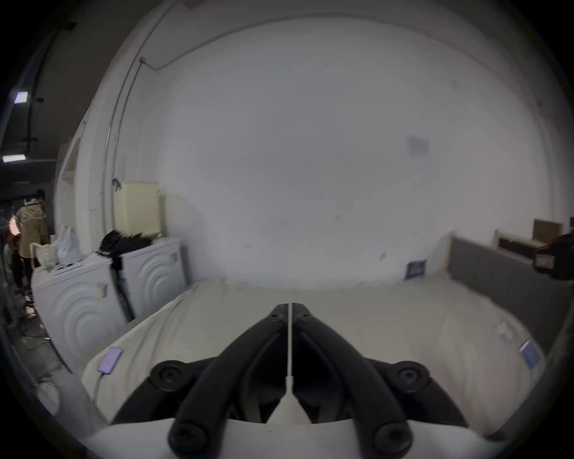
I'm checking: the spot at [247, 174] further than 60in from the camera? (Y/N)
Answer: N
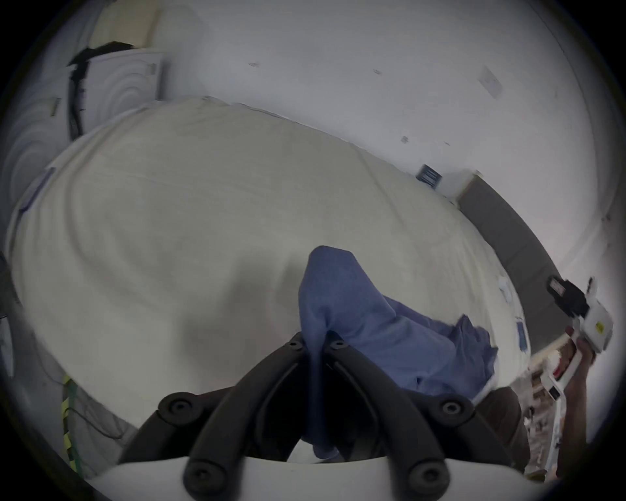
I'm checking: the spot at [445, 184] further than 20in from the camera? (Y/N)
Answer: Y
